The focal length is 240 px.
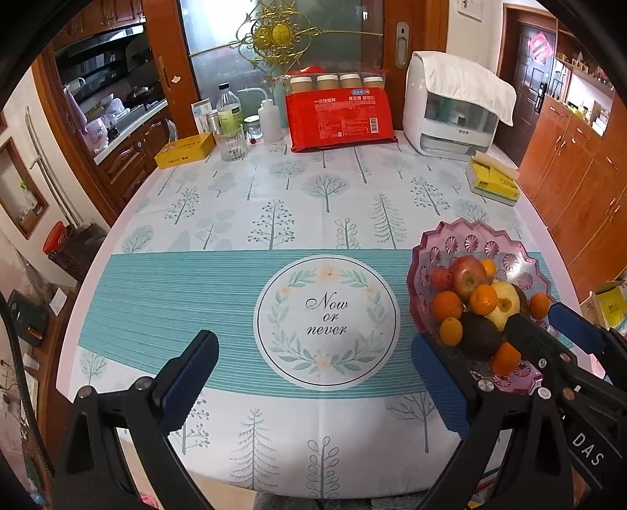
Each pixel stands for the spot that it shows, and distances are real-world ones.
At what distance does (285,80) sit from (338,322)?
565 millimetres

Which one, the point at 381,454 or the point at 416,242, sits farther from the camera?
the point at 416,242

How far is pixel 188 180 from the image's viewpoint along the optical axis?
554mm

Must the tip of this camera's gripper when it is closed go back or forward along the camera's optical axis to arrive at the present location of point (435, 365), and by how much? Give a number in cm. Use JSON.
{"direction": "back", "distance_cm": 4.7}

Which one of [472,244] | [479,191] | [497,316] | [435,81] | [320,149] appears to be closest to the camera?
[497,316]

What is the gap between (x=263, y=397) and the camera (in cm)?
26.6

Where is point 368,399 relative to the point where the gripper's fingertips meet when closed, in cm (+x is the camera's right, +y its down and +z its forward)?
(6.9, 12.9, 12.8)

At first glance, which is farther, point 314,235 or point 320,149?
point 320,149

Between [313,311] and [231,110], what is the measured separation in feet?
2.00

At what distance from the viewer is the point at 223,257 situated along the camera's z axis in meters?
0.40

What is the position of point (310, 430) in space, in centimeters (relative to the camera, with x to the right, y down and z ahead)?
(-0.2, 19.6, 24.0)

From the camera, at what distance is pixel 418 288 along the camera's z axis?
27.9 centimetres

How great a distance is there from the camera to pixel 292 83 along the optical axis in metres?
0.47

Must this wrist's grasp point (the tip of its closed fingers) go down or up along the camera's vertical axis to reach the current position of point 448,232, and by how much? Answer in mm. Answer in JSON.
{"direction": "up", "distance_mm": 86}

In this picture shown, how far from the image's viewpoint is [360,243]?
39.7 cm

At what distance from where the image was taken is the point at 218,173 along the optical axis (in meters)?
0.56

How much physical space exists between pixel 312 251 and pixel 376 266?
106 mm

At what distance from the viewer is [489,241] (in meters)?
0.32

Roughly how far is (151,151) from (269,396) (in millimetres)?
1854

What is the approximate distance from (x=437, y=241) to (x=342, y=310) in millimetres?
172

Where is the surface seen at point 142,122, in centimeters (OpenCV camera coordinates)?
(-120.1, -101.5, 115.5)

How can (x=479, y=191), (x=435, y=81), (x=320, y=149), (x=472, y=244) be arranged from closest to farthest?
(x=472, y=244), (x=435, y=81), (x=479, y=191), (x=320, y=149)

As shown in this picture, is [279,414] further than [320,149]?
No

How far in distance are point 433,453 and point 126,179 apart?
183.0 cm

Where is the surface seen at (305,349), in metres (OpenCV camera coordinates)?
(-0.009, 0.109, 0.302)

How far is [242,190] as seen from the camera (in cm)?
50.1

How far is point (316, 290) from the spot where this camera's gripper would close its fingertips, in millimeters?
221
